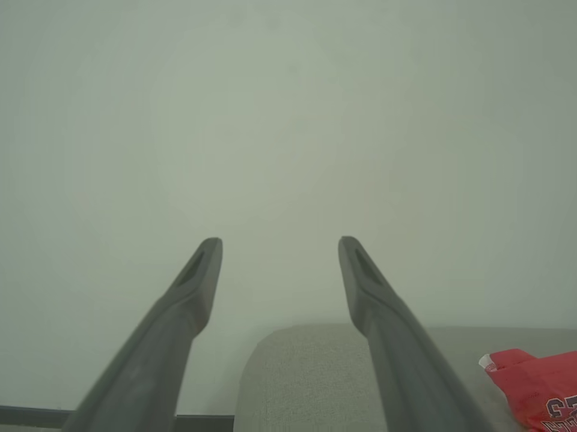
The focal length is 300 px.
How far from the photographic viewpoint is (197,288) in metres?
0.083

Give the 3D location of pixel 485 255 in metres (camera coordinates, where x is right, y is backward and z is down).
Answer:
(0.392, -0.562, 0.078)

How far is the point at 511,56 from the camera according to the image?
466mm

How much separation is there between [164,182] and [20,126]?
241 mm

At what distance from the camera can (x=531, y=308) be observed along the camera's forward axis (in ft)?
1.972

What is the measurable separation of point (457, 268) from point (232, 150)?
487mm

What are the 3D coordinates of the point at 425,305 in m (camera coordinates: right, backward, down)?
(0.284, -0.585, 0.186)

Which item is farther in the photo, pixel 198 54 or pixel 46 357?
pixel 46 357

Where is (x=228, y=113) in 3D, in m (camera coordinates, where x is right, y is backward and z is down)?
(-0.096, -0.473, -0.163)

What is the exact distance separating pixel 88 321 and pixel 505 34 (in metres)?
0.902

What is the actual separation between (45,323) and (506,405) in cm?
78.8

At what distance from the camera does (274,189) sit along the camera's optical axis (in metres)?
0.513

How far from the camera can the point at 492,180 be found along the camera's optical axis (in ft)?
1.712

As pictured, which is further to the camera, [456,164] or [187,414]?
[187,414]

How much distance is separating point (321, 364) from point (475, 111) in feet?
1.557

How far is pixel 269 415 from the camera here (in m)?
0.321

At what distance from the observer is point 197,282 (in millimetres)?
85

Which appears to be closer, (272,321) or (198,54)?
(198,54)

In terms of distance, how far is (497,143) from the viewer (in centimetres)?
50.3

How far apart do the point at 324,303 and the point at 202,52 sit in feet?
1.581

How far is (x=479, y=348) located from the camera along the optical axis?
43.9 centimetres
